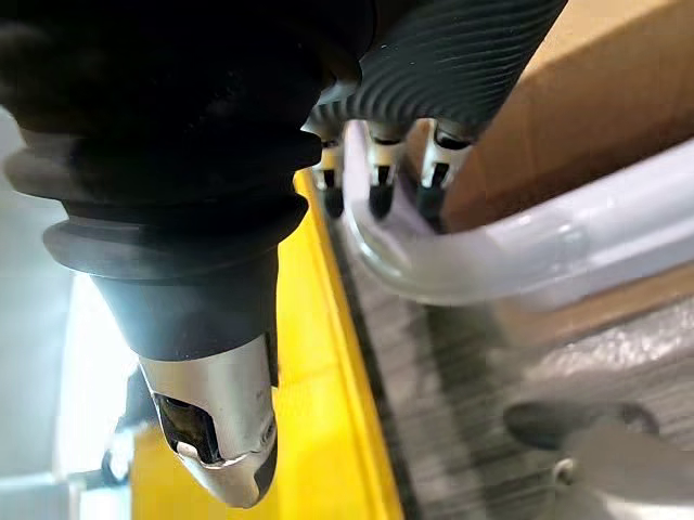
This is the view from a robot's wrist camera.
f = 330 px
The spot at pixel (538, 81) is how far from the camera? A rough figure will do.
141 mm

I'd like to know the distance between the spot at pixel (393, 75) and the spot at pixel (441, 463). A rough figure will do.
638 mm

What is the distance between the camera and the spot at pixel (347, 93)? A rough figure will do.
69 mm

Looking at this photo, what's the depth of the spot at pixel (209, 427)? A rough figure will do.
76 mm

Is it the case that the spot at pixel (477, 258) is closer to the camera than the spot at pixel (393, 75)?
no

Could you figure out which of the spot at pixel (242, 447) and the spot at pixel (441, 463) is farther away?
the spot at pixel (441, 463)

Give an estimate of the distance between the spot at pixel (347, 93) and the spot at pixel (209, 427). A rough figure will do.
80 mm

